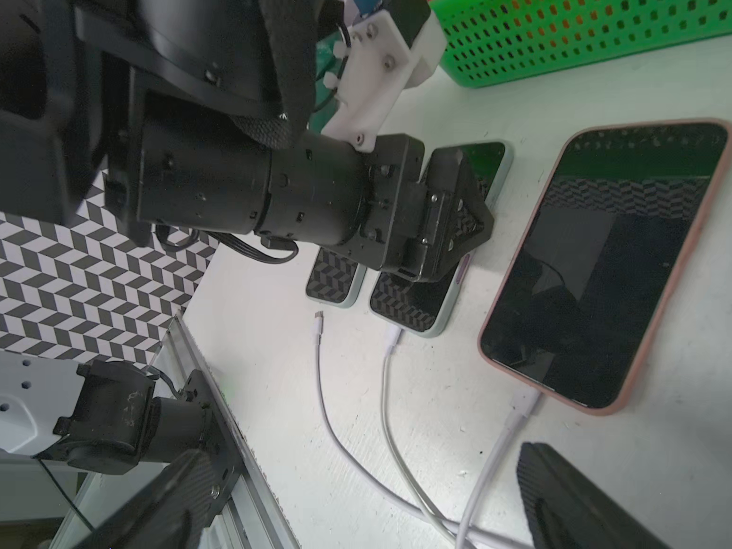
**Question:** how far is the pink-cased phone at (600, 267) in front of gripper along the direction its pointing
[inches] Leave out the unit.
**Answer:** 3.6

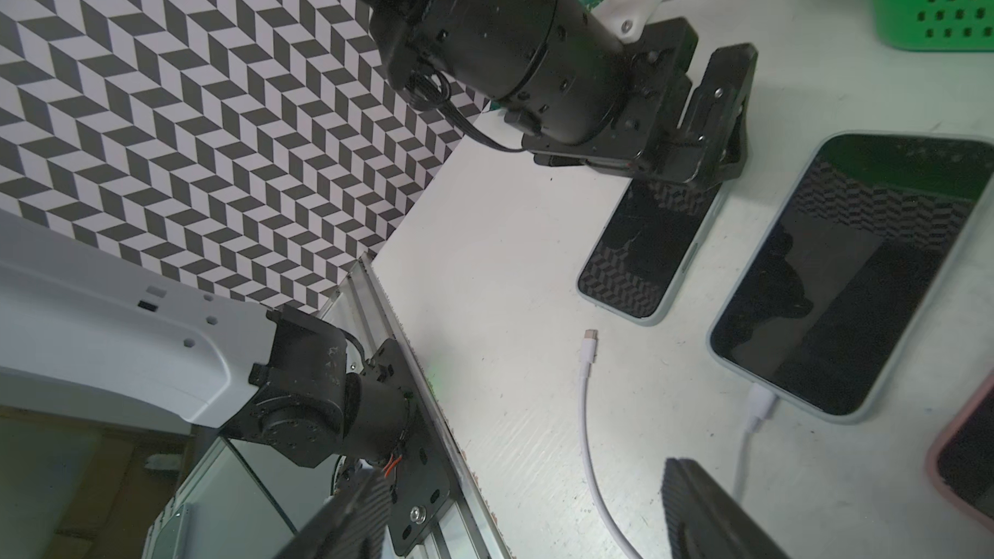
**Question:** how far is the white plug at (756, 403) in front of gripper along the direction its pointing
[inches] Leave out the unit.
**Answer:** 3.1

